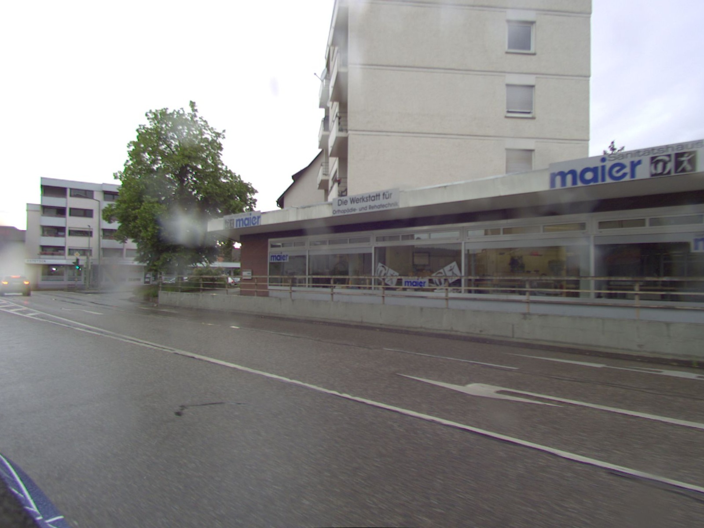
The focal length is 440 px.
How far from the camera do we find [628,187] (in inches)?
396

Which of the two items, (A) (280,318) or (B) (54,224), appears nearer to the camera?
(A) (280,318)

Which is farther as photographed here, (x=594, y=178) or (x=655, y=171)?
(x=594, y=178)

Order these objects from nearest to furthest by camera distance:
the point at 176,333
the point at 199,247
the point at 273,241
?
the point at 176,333 < the point at 273,241 < the point at 199,247

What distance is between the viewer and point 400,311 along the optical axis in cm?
1338

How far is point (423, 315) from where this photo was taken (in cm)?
1276

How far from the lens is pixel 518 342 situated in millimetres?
10594

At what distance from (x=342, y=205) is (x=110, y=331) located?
26.2 ft

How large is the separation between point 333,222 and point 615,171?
32.8 feet

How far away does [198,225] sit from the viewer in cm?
2838

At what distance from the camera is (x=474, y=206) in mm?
13007

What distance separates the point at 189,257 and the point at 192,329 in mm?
16812

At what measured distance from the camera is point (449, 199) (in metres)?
12.5

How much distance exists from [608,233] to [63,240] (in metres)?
71.8

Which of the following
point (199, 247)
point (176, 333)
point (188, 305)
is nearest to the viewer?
point (176, 333)

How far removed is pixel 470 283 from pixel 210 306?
13019 millimetres

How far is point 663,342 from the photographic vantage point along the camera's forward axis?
28.6ft

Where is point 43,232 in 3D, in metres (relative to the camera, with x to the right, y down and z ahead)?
(-43.98, -4.41, 64.25)

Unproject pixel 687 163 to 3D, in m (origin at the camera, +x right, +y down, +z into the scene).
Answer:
(7.32, -2.13, 9.31)

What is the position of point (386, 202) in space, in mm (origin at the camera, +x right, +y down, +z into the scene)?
(1114, -1922, 14097)

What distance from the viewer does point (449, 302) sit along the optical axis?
46.7ft

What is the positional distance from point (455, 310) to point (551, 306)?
8.70 feet

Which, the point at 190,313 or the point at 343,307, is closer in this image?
the point at 343,307
